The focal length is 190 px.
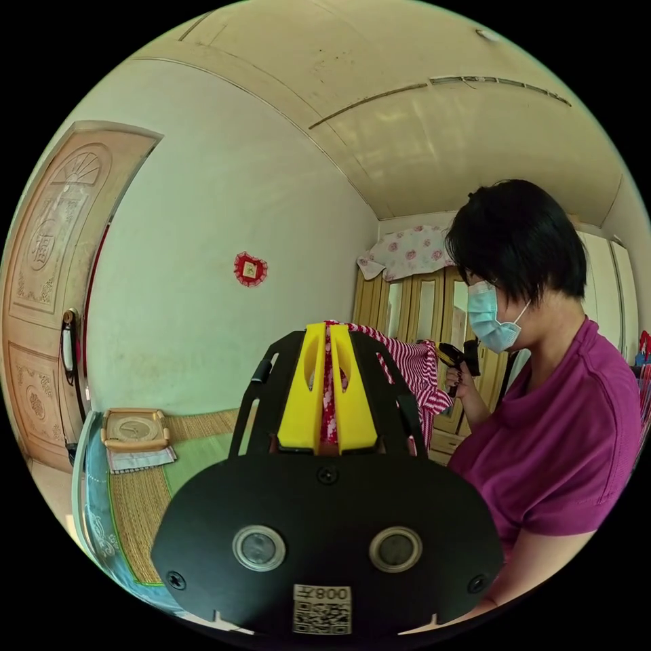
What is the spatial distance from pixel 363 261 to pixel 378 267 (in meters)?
0.28

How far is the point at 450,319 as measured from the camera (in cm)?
194.3

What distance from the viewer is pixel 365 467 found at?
49 mm

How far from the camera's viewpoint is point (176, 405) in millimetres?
1038

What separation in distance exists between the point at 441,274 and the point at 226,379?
2.54 m

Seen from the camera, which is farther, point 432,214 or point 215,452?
point 432,214

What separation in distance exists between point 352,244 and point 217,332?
218.4 centimetres

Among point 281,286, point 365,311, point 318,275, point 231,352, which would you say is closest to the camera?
point 231,352

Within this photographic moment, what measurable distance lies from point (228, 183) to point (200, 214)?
0.38 m

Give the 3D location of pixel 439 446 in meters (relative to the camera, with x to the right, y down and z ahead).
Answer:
(1.365, 1.413, 1.845)

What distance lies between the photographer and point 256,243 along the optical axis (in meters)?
1.45

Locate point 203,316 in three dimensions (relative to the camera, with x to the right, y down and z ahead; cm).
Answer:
(-90.1, -11.0, 119.1)

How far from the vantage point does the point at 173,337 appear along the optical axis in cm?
102.2

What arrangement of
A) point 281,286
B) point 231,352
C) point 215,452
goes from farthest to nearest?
point 281,286 > point 231,352 > point 215,452

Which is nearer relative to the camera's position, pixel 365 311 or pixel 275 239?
pixel 275 239

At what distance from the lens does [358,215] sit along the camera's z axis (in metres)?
2.68

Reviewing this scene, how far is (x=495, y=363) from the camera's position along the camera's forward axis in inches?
62.53

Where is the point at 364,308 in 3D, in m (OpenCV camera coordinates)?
(0.494, -0.328, 2.606)

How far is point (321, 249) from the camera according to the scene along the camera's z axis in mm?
2091

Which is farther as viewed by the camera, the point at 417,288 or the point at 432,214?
the point at 432,214

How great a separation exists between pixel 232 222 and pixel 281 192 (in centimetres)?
65.5

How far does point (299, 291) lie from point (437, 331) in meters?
1.65

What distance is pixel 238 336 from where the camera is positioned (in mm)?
1429
